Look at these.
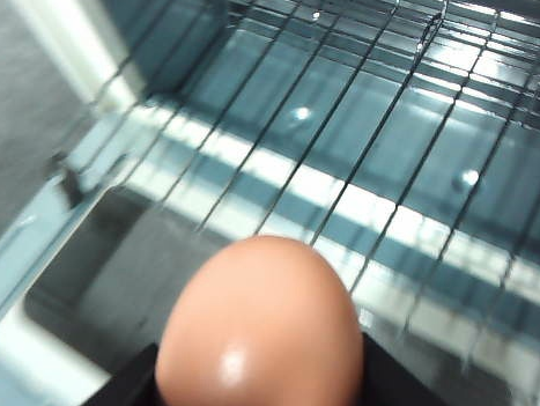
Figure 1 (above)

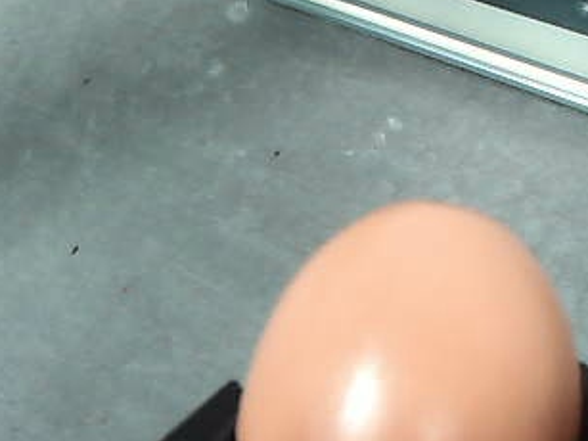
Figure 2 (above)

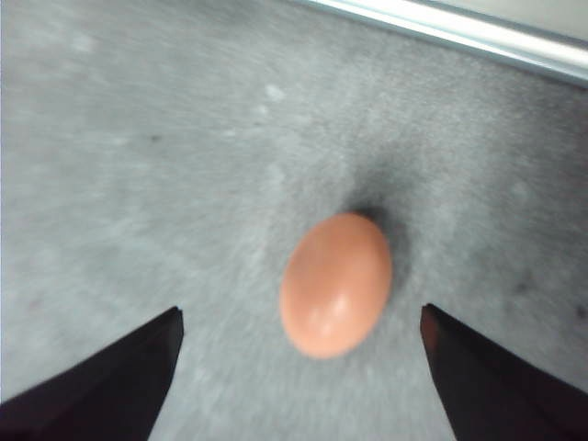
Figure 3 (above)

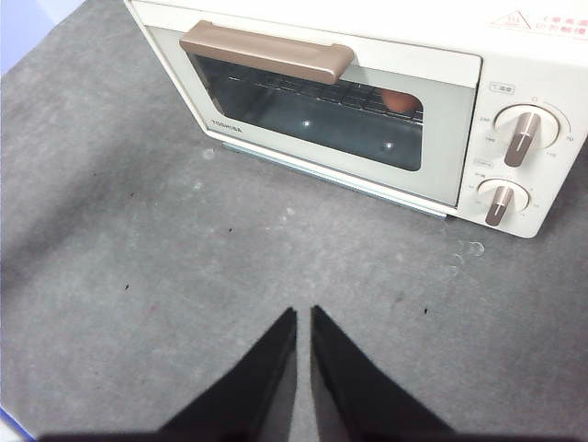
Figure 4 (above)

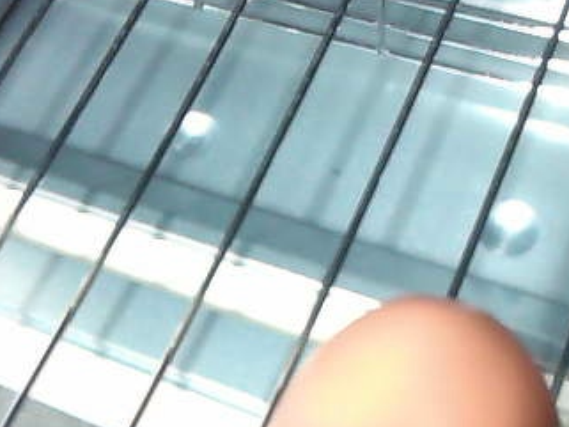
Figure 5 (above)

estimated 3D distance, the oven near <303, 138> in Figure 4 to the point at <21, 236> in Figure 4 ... 37.0 cm.
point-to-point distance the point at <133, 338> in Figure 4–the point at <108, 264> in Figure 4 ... 9.7 cm.
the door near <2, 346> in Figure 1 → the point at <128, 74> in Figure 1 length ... 16.9 cm.
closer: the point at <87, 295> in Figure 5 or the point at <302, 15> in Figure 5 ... The point at <87, 295> in Figure 5.
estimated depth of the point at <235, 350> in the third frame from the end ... 19.9 cm.
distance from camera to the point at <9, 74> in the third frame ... 25.4 cm.
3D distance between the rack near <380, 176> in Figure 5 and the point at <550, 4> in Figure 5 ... 7.4 cm.
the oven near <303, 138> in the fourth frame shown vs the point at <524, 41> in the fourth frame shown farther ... The oven near <303, 138> in the fourth frame shown.
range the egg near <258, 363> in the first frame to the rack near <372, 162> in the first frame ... 20.7 cm.
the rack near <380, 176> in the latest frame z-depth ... 21.6 cm.
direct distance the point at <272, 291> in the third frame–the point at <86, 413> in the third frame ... 12.5 cm.
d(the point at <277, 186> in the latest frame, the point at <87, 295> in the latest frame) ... 6.0 cm.
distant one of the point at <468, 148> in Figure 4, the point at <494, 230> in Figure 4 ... The point at <494, 230> in Figure 4.
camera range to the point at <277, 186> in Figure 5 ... 23.6 cm.
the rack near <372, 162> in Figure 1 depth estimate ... 28.2 cm.
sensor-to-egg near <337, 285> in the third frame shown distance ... 15.7 cm.
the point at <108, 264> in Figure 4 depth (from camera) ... 45.8 cm.
